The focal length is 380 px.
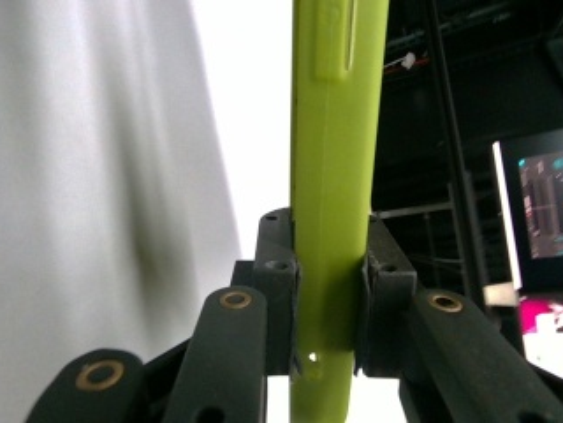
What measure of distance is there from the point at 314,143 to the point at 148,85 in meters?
0.110

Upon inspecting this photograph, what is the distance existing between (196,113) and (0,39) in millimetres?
84

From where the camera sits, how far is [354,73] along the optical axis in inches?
2.74

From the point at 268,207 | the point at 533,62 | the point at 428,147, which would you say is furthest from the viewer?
the point at 428,147

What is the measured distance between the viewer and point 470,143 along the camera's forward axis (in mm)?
1091

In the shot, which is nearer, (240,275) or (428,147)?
(240,275)

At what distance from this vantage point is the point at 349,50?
2.69 inches

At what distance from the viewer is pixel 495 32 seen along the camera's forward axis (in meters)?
1.109

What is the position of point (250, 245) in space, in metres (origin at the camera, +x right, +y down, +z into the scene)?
(-0.017, 0.019, 0.208)

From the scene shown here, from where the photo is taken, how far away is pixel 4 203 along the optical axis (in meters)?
0.102

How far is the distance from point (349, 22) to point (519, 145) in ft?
3.849

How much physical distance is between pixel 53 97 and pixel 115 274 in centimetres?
6.0

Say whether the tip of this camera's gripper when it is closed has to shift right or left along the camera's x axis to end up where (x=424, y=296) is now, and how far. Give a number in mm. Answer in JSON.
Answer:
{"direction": "right", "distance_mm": 18}

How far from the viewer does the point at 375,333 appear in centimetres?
7.7

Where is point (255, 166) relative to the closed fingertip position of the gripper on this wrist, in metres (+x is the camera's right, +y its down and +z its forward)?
(-0.023, -0.033, 0.113)

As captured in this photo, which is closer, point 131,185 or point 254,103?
point 131,185

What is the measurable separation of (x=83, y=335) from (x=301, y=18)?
10.9 centimetres

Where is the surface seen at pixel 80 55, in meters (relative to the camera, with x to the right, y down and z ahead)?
(-0.069, -0.053, 0.130)

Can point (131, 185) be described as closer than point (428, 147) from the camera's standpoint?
Yes

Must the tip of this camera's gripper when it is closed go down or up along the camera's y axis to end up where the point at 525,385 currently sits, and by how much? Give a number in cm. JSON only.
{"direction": "down", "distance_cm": 1.7}

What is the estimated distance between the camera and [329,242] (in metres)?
0.079

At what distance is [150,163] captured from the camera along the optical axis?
15.2cm

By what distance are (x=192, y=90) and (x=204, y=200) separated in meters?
0.053

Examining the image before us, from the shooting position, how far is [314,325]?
0.085 m

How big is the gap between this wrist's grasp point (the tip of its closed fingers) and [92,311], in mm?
73

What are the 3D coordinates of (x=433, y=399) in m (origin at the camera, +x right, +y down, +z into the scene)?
(0.025, 0.031, 0.063)

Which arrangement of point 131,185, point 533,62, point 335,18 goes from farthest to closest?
point 533,62, point 131,185, point 335,18
